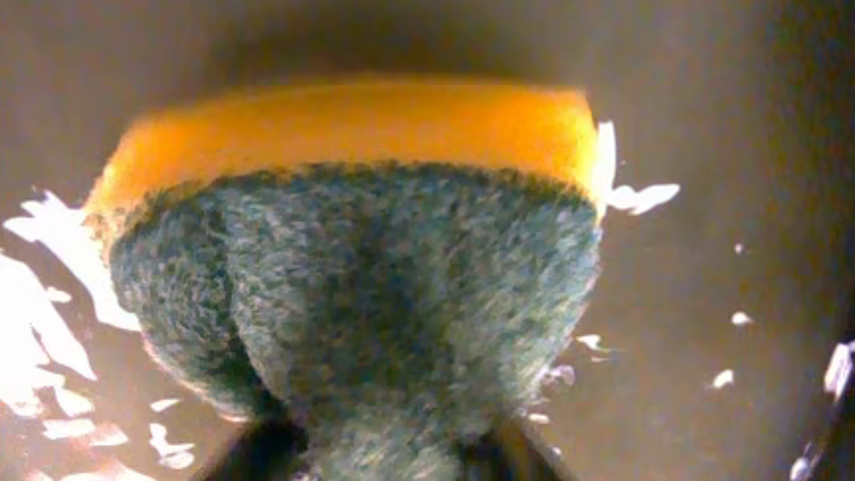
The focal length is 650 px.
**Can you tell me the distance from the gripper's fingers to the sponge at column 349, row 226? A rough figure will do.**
Roughly 0.04 meters.

